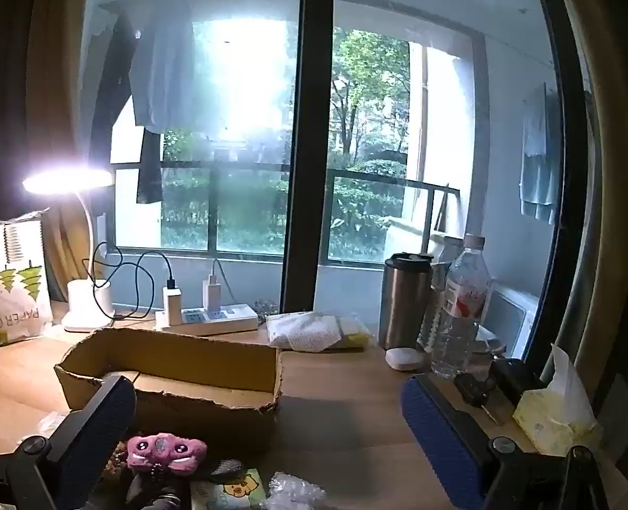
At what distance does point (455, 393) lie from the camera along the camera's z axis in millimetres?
427

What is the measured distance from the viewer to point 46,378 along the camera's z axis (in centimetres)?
31.9

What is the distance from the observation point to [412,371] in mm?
489

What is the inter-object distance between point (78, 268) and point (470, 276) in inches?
28.23

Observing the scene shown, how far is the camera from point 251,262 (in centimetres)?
75.5

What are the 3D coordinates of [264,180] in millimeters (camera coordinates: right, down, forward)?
(-109, -170, 715)

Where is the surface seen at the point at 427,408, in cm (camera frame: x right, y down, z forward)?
(3.9, 4.9, 9.3)

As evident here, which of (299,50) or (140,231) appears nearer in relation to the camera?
(299,50)

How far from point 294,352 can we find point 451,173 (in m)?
1.788

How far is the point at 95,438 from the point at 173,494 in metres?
0.202

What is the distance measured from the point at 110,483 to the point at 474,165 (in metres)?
2.252

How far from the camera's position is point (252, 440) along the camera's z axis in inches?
11.30

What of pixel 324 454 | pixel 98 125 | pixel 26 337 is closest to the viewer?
pixel 324 454

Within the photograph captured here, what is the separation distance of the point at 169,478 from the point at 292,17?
88.3cm

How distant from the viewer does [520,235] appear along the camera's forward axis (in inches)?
69.88

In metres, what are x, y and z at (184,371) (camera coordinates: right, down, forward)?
(-0.173, 0.158, 0.393)

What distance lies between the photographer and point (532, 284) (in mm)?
1712

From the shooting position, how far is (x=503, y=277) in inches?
79.19

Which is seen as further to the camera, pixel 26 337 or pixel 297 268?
pixel 297 268

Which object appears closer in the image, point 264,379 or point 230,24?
point 264,379

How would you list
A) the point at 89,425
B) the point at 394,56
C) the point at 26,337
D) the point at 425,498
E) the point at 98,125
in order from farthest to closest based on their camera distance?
1. the point at 394,56
2. the point at 98,125
3. the point at 26,337
4. the point at 425,498
5. the point at 89,425

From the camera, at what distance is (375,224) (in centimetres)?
172.0

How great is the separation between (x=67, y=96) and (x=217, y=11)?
0.408 meters
